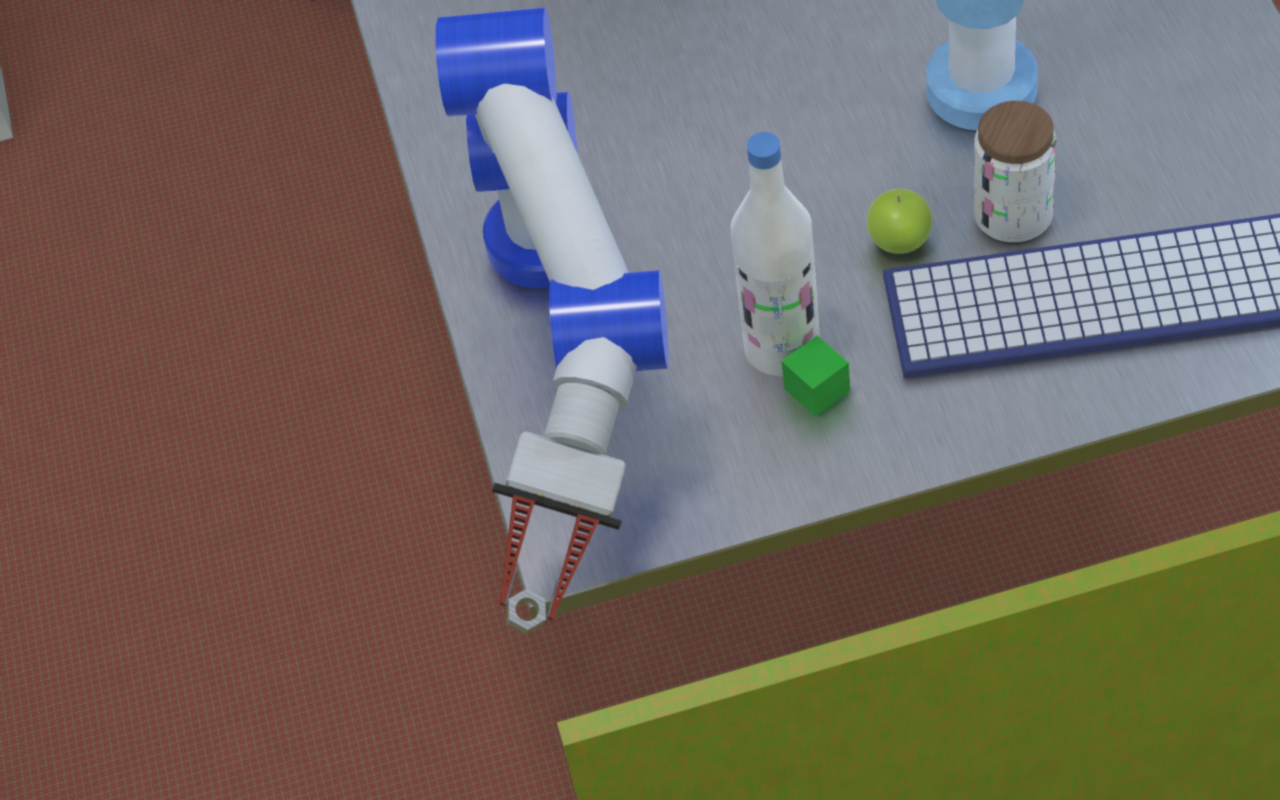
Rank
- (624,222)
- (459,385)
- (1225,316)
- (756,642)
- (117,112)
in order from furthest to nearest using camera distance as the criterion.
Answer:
1. (117,112)
2. (459,385)
3. (756,642)
4. (624,222)
5. (1225,316)

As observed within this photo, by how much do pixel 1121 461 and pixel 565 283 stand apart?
1212 mm

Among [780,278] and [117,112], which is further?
[117,112]

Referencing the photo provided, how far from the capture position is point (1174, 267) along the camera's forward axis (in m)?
2.519

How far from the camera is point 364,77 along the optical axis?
149.95 inches

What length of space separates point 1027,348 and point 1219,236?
23.5 centimetres

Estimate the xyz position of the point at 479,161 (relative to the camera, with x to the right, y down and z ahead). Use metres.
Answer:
(-0.156, -0.232, 2.473)

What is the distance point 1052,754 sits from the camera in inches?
81.42

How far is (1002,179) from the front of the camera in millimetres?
2499

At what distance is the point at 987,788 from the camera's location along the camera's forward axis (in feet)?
6.839

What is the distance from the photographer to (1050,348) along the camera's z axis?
2.481m

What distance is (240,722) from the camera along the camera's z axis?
3.179 m

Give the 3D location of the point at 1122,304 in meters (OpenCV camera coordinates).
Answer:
(0.474, -0.094, 2.499)

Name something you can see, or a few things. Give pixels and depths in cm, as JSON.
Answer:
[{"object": "jar", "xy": [1014, 171], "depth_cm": 248.5}, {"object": "keyboard", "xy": [1086, 296], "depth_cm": 250.9}]

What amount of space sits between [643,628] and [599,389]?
0.985 metres

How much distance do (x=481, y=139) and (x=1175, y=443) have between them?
121.1 cm

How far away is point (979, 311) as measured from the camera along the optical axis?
8.254 ft

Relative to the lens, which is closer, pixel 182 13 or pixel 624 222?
pixel 624 222
